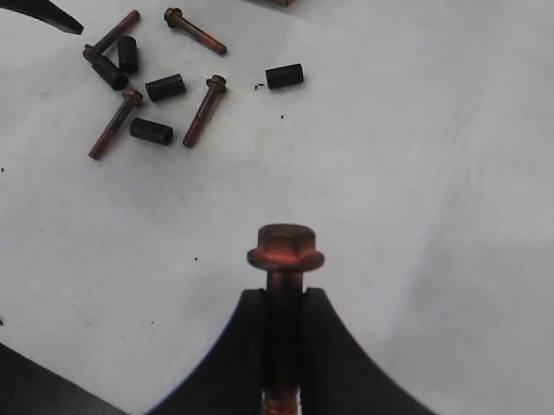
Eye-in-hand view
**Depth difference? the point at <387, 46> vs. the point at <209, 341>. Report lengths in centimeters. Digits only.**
9.3

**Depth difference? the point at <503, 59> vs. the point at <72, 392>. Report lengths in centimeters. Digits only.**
9.3

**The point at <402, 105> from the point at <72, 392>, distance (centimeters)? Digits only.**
36.3

